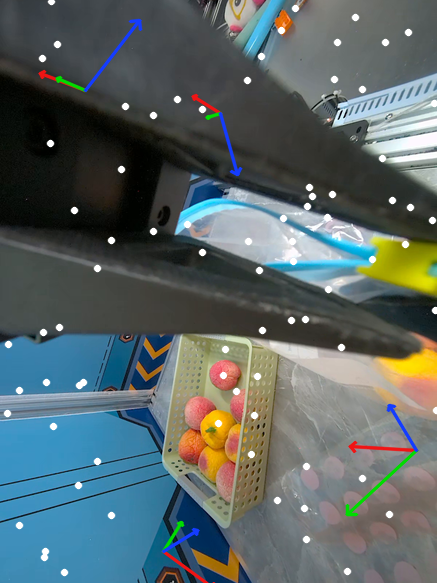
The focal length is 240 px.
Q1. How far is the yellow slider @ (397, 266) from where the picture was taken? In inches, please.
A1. approx. 2.5 inches

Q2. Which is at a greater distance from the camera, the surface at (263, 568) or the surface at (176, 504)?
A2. the surface at (176, 504)

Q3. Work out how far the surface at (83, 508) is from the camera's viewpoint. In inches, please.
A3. approx. 18.2 inches

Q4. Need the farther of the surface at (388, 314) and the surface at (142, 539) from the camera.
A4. the surface at (142, 539)

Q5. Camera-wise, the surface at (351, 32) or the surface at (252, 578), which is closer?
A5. the surface at (252, 578)

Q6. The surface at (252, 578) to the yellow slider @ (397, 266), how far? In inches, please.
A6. approx. 24.3 inches

